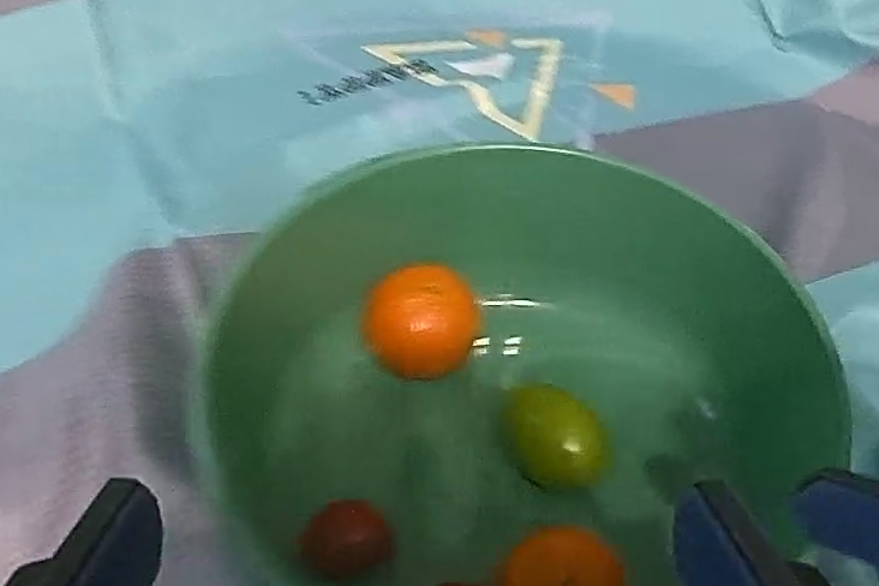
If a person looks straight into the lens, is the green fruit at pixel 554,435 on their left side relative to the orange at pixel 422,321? yes
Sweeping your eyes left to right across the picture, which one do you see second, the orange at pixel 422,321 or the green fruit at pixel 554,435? the green fruit
